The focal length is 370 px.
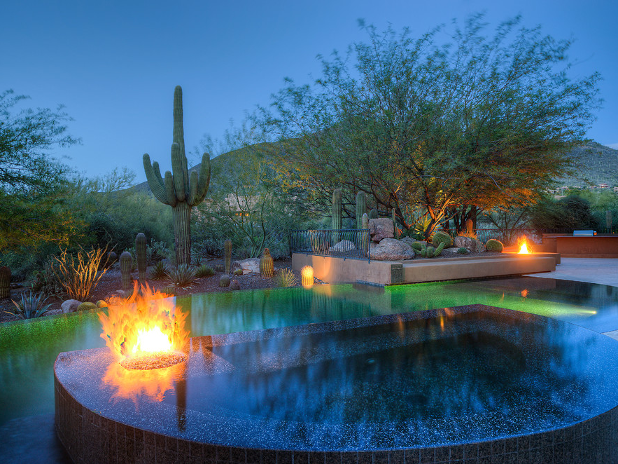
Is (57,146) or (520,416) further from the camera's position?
(57,146)

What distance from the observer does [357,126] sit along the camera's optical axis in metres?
11.6

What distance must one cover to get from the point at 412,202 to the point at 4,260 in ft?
43.8

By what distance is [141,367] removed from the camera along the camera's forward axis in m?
2.75

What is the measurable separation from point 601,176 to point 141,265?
45.3 m

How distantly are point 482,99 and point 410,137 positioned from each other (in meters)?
2.96

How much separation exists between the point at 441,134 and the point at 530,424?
10.6 m

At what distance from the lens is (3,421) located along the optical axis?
2.49 metres

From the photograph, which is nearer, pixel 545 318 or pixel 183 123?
pixel 545 318

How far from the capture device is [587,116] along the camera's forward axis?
36.9ft

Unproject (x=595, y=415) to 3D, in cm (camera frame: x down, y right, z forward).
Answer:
(93, 145, 185)

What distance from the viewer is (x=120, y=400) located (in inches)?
83.2

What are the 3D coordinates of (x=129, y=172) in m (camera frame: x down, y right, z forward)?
(-2.71, -8.25, 16.99)

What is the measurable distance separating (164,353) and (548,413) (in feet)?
8.79

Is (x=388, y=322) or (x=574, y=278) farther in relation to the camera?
(x=574, y=278)

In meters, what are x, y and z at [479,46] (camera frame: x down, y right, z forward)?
(-5.76, 5.32, 11.46)

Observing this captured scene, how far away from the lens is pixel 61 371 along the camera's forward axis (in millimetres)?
2594

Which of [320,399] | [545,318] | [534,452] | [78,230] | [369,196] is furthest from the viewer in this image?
[369,196]

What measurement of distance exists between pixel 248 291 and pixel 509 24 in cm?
1106

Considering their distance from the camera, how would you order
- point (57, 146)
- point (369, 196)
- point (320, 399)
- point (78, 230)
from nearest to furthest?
point (320, 399), point (57, 146), point (78, 230), point (369, 196)

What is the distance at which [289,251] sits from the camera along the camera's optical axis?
1501 centimetres

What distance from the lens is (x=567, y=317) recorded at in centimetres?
490

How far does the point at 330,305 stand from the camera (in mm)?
5724
